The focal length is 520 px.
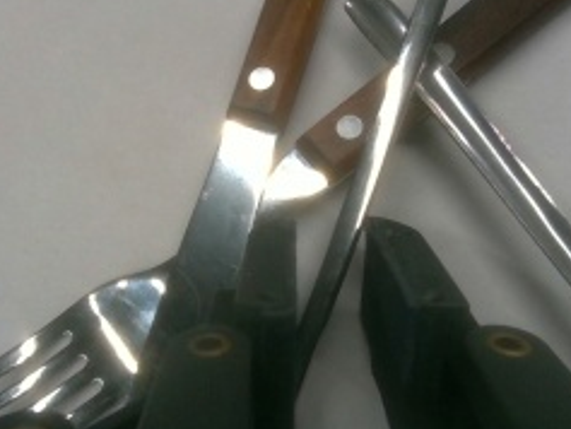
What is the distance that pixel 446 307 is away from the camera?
7.0cm

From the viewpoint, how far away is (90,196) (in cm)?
12.7

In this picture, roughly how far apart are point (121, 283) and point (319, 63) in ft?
0.231

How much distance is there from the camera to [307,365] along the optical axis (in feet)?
0.344

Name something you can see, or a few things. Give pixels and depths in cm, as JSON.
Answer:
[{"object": "fork", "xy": [121, 316], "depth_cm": 11.2}, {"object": "thin metal rod", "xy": [377, 140], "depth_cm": 10.4}, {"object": "knife", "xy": [222, 208], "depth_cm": 11.3}]

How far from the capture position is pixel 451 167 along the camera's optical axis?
0.118m

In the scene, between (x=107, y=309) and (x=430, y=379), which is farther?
(x=107, y=309)

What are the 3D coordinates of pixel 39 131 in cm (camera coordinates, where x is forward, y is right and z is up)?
(13.5, -6.4, 2.1)

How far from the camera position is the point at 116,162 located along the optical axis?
129 mm

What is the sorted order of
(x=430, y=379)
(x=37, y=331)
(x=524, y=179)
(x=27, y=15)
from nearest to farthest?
(x=430, y=379)
(x=524, y=179)
(x=37, y=331)
(x=27, y=15)

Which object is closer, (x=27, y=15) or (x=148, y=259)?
(x=148, y=259)

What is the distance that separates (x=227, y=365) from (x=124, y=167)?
0.078 m

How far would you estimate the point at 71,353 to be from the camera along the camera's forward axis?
0.111 m

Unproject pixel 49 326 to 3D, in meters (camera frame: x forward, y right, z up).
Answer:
(0.115, -0.052, -0.025)

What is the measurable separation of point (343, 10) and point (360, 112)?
1.51 inches

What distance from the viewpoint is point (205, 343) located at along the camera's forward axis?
2.73 inches

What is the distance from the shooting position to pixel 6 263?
124 mm
